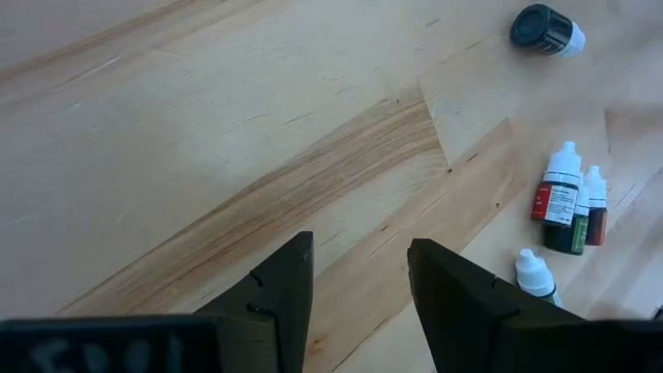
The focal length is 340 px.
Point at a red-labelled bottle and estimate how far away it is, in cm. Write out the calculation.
Position in the image: (555, 197)
Opposite edges: (549, 224), (569, 140)
Size in the image = √((569 − 549)² + (224 − 140)²) = 86 px
True size ≈ 4.9 cm
Depth = focal length × true size ÷ size in the image = 340 × 4.9 ÷ 86 = 19.4 cm
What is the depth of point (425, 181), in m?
0.149
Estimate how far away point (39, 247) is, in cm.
8.6
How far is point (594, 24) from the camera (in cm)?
20.0
